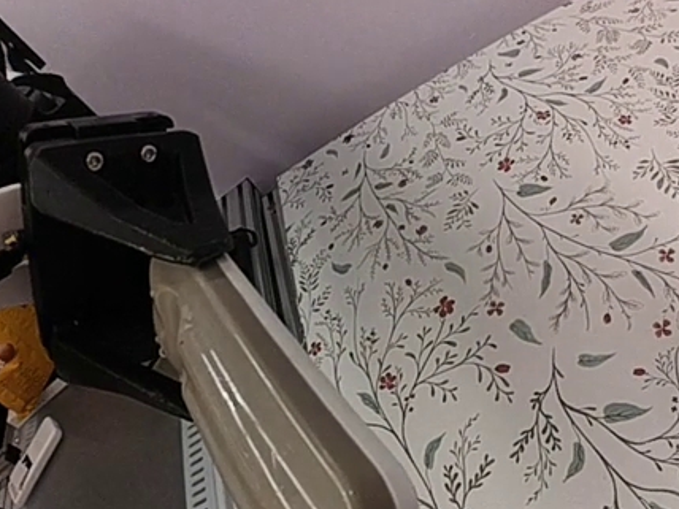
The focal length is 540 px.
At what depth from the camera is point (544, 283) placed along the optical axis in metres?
0.40

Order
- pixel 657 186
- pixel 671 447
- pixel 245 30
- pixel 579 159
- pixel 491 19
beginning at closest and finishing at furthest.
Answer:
pixel 671 447
pixel 657 186
pixel 579 159
pixel 245 30
pixel 491 19

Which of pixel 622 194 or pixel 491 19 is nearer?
pixel 622 194

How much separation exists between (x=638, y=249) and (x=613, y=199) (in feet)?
0.19

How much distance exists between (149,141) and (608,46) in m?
0.54

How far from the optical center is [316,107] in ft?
2.40

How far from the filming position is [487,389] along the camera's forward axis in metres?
0.37

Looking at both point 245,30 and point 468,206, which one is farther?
point 245,30

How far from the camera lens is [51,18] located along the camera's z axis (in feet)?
1.89

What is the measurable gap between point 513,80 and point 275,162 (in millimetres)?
354

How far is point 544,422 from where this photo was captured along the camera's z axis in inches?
12.97

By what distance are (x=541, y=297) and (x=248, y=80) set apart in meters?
0.48

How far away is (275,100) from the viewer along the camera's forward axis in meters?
0.72

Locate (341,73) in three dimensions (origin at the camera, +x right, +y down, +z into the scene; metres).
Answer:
(0.001, -0.246, 0.711)

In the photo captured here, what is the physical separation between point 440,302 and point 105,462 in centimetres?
43.1

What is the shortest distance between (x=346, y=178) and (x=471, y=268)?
24.0 centimetres

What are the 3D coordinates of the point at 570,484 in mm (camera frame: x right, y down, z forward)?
(142, 143, 293)

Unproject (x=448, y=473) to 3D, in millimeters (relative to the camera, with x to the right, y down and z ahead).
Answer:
(73, 150, 345)

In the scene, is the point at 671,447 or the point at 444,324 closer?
the point at 671,447

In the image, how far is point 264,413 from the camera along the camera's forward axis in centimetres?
10.4

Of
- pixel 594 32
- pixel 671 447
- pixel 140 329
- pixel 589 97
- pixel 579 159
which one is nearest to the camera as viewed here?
pixel 140 329

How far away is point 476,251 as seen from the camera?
1.499 ft

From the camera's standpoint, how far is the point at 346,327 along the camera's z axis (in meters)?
0.49
